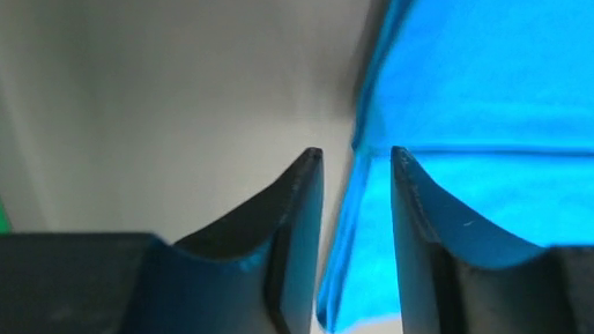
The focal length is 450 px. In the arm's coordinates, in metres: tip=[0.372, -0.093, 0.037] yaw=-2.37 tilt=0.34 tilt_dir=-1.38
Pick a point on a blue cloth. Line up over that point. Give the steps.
Blue cloth: pixel (543, 69)
Going straight down, the gripper lands at: (345, 121)
Offset right in the picture ≈ 0.072 m
Offset up in the picture ≈ 0.017 m
Picture right, in the arm's axes = (cos(yaw), sin(yaw)) = (cos(-2.37), sin(-2.37)) = (-0.717, -0.697)
Picture up, in the arm's axes = (-sin(yaw), cos(yaw)) = (0.697, -0.717)
Move = offset right × picture right + offset up × picture up = 0.072 × (-0.717, -0.697) + 0.017 × (0.697, -0.717) = (-0.040, -0.062) m
New position = tip + move = (0.372, -0.093) + (-0.040, -0.062) = (0.332, -0.155) m
Distance to move = √((-0.040)² + (-0.062)²) = 0.074 m
Lined up before moving (within 0.02 m)? 0.074 ≥ 0.02, so no
